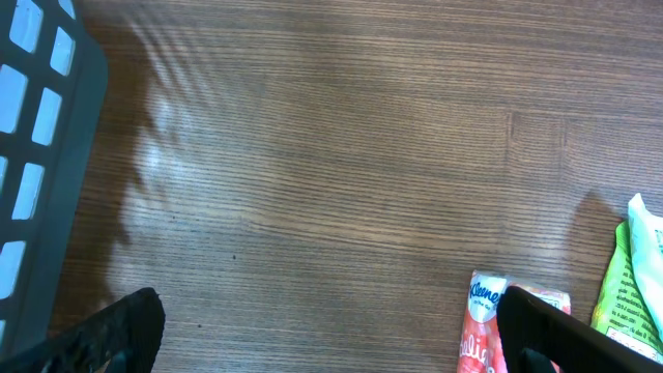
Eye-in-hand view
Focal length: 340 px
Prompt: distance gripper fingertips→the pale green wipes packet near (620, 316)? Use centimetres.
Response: approximately 19.8 cm

